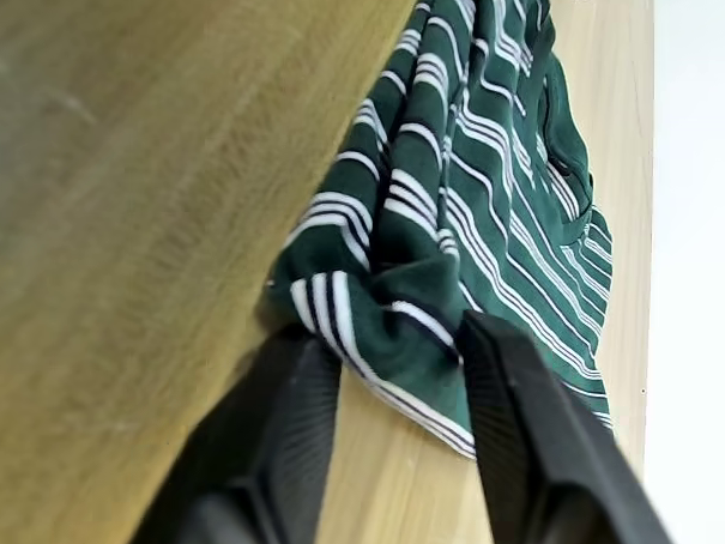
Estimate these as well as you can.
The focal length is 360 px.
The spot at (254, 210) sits 85 millimeters from the camera.
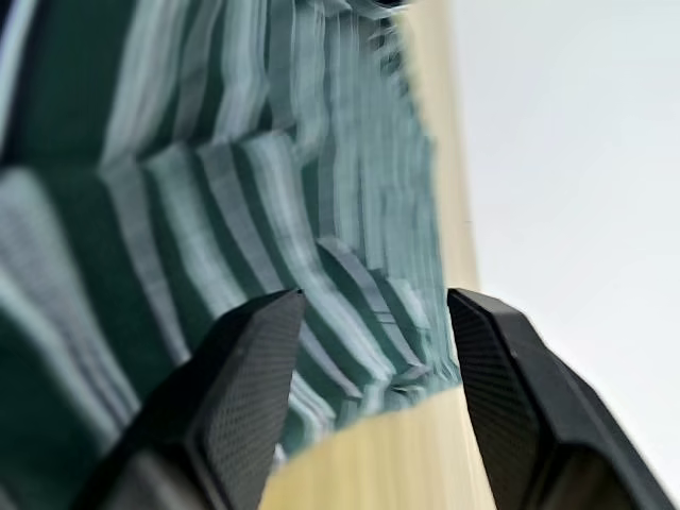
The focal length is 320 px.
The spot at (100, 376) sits 113 millimeters from the camera.
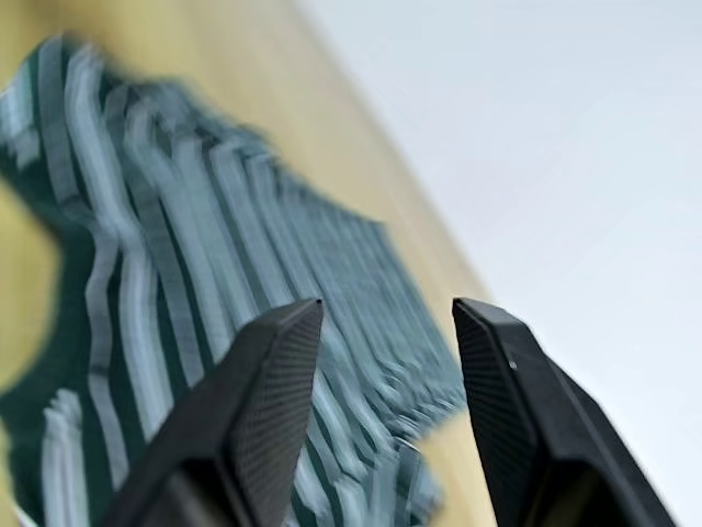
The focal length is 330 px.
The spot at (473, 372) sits 81 millimeters from the camera.
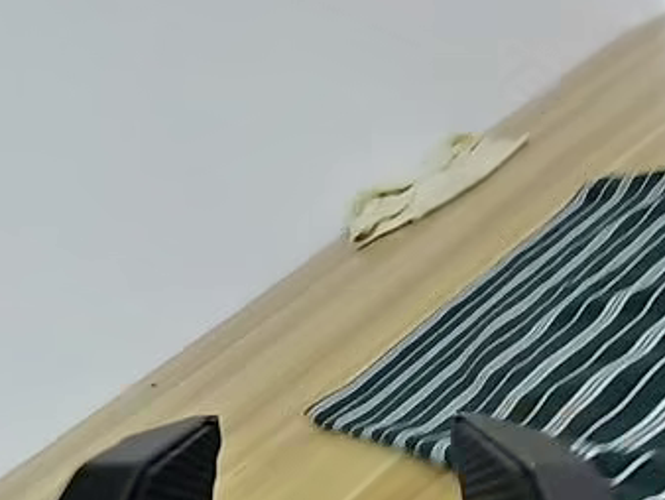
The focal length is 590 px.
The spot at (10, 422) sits 595 millimeters from the camera.
